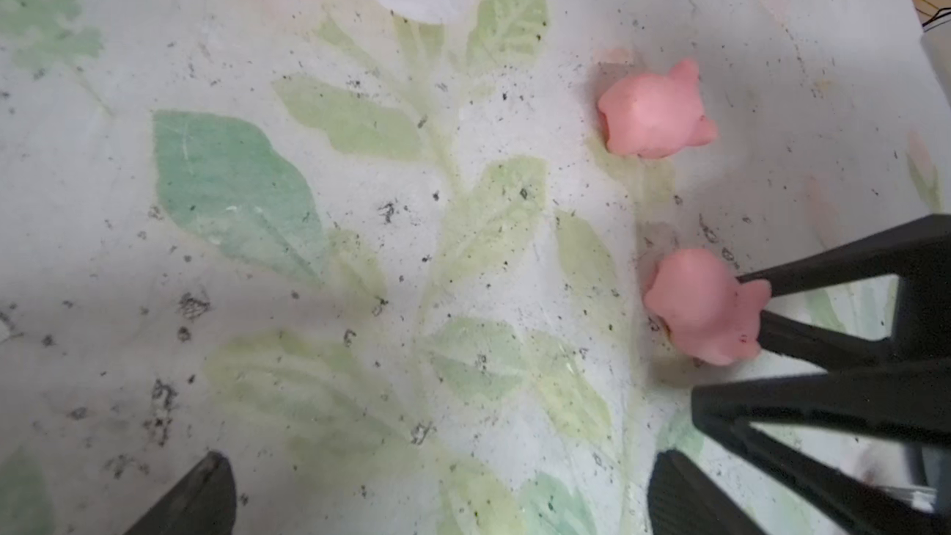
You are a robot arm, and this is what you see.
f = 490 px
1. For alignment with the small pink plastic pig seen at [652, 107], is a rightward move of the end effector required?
Yes
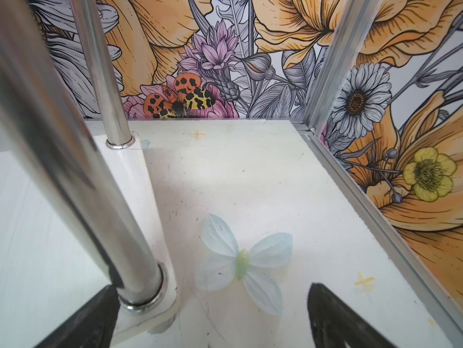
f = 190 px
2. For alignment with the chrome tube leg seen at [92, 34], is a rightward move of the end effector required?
No
